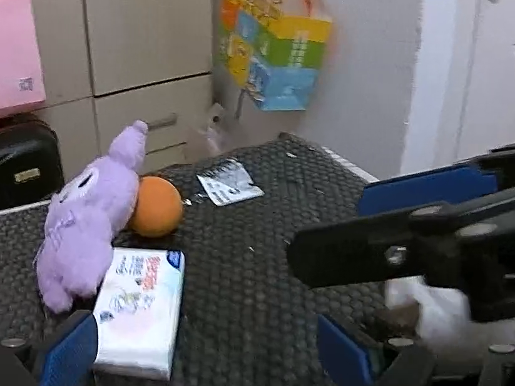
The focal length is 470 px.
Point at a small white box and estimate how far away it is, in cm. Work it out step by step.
Location: (136, 310)
Edges: (95, 305), (178, 316)
Size in the image = √((178 - 95)² + (316 - 305)²) = 84 px
Physical size ≈ 4.3 cm
Distance = focal length × physical size / size in the image = 470 × 4.3 / 84 = 24.1 cm
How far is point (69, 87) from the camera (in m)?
1.042
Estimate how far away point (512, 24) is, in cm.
70.1
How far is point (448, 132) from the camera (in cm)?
76.1
